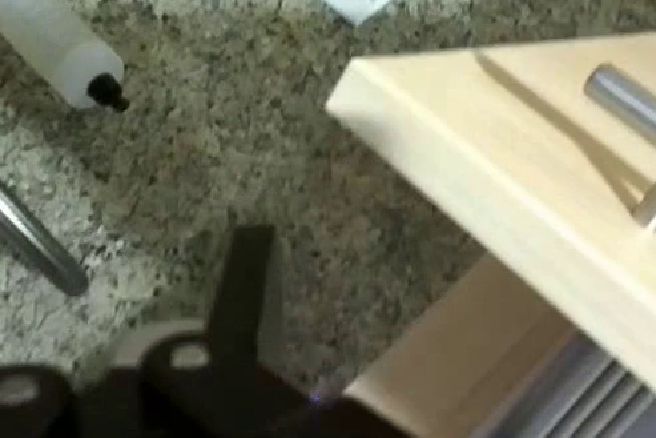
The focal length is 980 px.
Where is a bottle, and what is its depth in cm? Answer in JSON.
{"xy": [69, 55], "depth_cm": 86.4}
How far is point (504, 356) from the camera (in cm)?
52.1
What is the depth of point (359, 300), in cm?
83.3
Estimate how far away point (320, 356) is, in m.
0.810
